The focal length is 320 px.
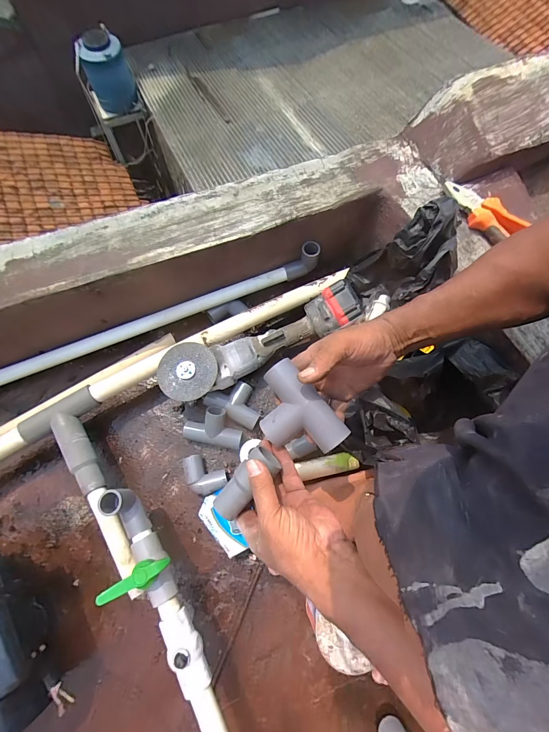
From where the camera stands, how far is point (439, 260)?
42.1cm

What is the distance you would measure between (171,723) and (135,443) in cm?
41.4

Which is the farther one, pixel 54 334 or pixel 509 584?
pixel 54 334

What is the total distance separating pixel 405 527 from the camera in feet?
0.64

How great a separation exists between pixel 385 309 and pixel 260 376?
0.843 feet

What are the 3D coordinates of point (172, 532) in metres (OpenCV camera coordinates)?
(-0.170, 0.278, 0.540)

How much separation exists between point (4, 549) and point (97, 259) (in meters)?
0.49

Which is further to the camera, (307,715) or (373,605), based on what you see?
(307,715)

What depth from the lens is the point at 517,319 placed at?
36.2 centimetres

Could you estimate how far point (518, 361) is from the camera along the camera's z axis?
46.4 centimetres

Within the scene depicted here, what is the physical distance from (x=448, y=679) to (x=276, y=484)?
274mm

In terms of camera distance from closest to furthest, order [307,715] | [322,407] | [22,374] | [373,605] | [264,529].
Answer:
[373,605] < [264,529] < [322,407] < [307,715] < [22,374]

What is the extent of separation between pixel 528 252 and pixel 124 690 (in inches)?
31.19

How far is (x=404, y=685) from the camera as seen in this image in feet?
0.77

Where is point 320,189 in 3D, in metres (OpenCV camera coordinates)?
(0.077, -0.298, 0.545)

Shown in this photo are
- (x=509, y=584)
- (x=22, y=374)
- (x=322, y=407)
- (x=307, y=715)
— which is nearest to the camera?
(x=509, y=584)

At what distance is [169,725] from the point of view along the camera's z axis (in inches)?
18.75

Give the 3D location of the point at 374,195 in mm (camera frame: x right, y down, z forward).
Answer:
(170, -291, 550)

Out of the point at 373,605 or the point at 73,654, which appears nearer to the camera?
the point at 373,605

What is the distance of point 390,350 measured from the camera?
38.5 centimetres

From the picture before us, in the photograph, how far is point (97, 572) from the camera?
51.9 cm

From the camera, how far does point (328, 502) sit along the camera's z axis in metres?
0.52

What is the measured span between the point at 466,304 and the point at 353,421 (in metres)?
0.26
